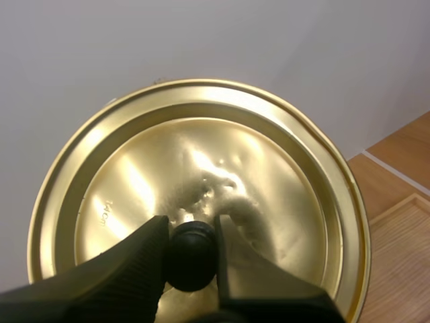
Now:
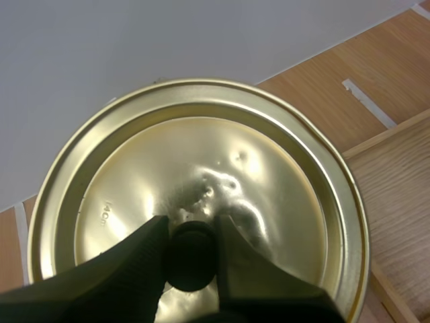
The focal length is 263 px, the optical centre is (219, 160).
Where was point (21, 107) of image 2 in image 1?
hidden
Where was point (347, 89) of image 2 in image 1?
hidden
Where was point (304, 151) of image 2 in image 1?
moved
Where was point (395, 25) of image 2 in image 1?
[352, 163]
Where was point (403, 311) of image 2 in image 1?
out of view
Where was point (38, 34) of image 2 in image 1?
hidden
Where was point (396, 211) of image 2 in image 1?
hidden
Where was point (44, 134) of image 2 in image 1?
hidden
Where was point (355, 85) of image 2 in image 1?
hidden
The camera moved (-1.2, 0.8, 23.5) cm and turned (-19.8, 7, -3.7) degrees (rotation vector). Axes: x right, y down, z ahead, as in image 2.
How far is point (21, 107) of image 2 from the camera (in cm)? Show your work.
Match in image 1: hidden, so can't triangulate
Estimated depth ≈ 40.8 cm
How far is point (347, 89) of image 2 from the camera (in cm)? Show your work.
Match in image 1: hidden, so can't triangulate
Estimated depth ≈ 33.7 cm
